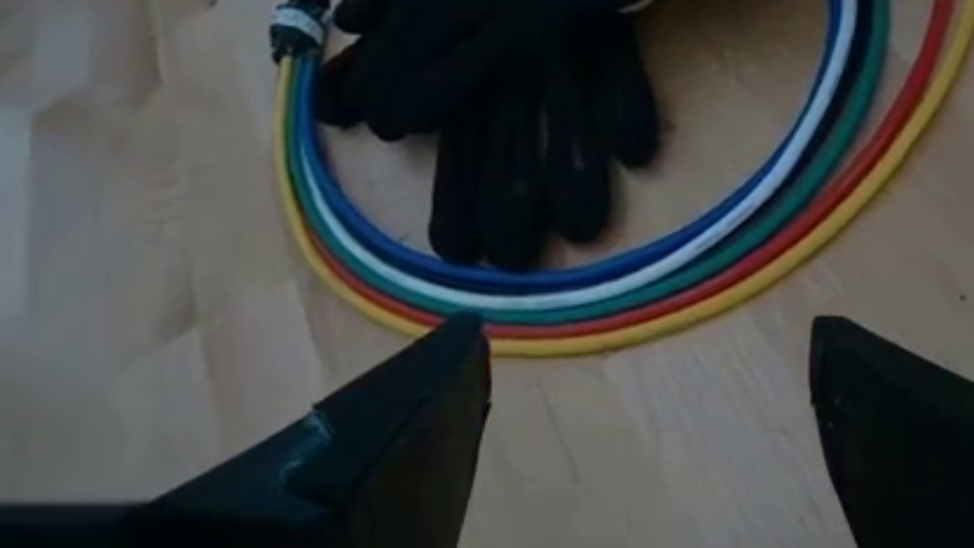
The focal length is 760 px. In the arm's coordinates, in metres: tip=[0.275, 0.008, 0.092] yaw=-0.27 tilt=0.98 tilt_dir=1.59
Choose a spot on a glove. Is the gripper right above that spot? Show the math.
Glove: pixel (563, 118)
Spot straight below the gripper: (774, 485)
Offset right in the image ≈ -0.053 m
Offset up in the image ≈ 0.122 m
Image right, in the arm's axes = (cos(yaw), sin(yaw)) = (cos(-0.27), sin(-0.27)) = (0.964, -0.267)
Image up, in the arm's axes = (-sin(yaw), cos(yaw)) = (0.267, 0.964)
Move = offset right × image right + offset up × image up = -0.053 × (0.964, -0.267) + 0.122 × (0.267, 0.964) = (-0.019, 0.132) m
Target = tip + move = (0.275, 0.008) + (-0.019, 0.132) = (0.256, 0.140) m
Distance to move = √((-0.019)² + 0.132²) = 0.133 m
Lined up (within 0.02 m)? 0.133 ≥ 0.02, so no
